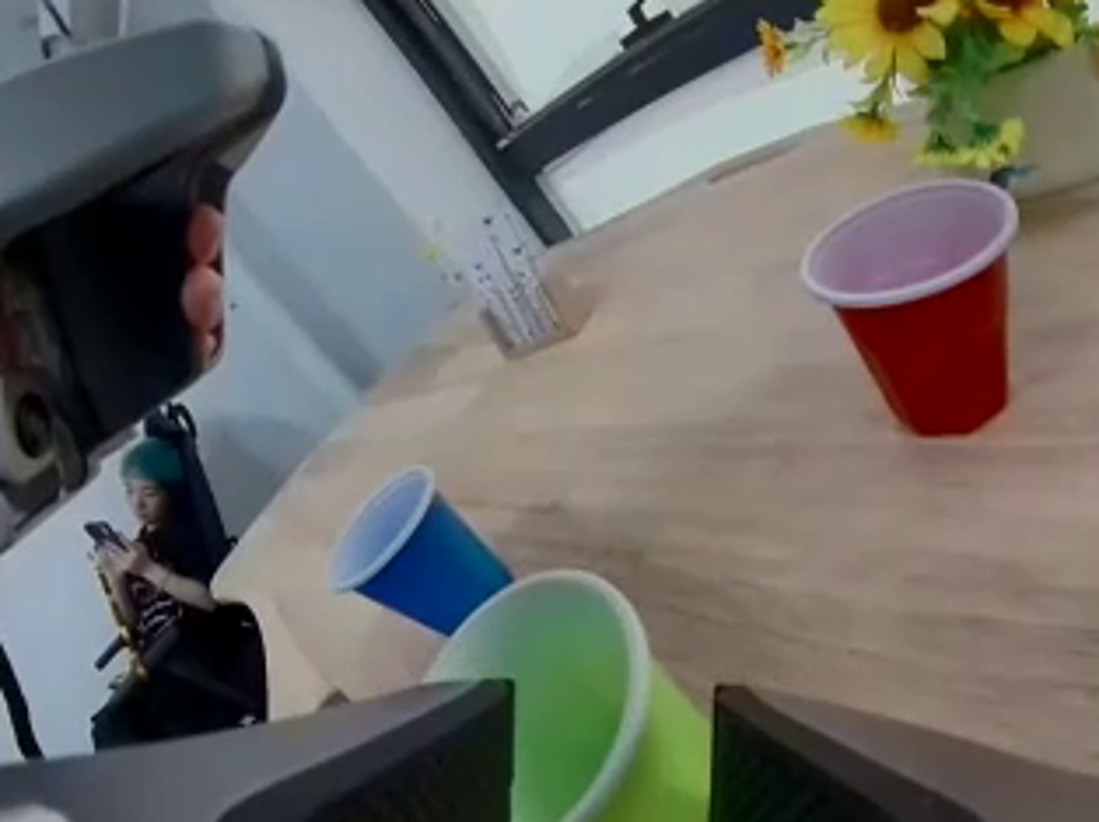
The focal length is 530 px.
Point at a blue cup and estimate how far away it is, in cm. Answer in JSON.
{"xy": [414, 561], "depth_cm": 22.3}
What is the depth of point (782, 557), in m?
0.195
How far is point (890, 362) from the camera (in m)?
0.168
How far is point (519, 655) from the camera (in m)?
0.147
